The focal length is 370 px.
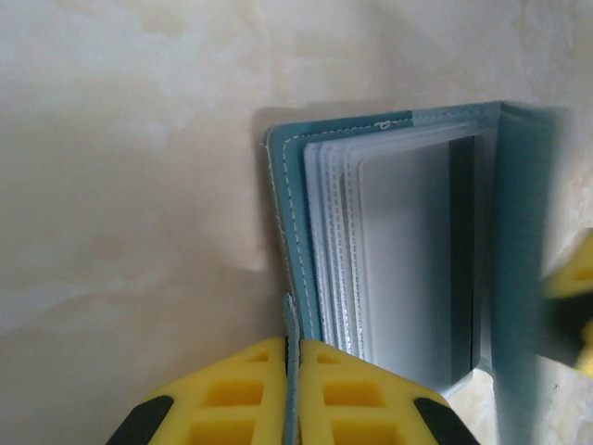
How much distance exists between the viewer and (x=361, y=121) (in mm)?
102

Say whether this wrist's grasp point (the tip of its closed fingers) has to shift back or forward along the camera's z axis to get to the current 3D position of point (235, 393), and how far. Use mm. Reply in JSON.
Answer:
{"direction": "back", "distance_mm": 23}

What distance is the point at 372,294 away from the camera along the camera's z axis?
0.367 feet

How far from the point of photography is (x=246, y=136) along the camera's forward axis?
0.290 feet

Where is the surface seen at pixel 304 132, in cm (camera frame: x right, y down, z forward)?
(0.4, -2.4, 9.3)

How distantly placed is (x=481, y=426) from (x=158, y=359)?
180mm

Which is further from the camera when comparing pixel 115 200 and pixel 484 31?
pixel 484 31

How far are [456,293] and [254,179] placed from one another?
9.1 centimetres

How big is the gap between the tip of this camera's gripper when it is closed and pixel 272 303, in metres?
0.015

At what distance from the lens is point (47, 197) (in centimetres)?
6.7

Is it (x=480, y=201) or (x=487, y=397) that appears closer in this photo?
(x=480, y=201)

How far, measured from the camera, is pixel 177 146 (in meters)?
0.079

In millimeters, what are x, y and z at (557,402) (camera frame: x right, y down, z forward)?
(185, 122, 249)

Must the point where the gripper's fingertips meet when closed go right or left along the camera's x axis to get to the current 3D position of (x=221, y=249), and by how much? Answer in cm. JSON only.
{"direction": "left", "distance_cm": 1.7}

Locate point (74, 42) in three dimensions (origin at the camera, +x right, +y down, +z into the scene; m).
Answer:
(-0.040, -0.034, 0.066)

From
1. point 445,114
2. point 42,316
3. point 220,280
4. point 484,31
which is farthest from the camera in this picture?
point 484,31

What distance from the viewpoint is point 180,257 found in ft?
0.273

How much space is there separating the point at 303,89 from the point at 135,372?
8.0 centimetres

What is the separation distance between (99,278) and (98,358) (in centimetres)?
1.7

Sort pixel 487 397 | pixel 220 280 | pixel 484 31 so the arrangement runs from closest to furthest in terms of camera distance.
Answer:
pixel 220 280 < pixel 484 31 < pixel 487 397

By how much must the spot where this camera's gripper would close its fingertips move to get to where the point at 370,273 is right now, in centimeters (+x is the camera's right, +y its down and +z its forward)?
(2.3, -2.0, 1.7)

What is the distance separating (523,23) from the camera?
6.12 inches

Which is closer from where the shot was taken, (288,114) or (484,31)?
(288,114)

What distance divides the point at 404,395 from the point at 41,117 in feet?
0.267

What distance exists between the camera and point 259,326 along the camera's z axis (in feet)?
0.323

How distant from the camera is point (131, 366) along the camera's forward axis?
0.080m

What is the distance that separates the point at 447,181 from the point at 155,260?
0.313ft
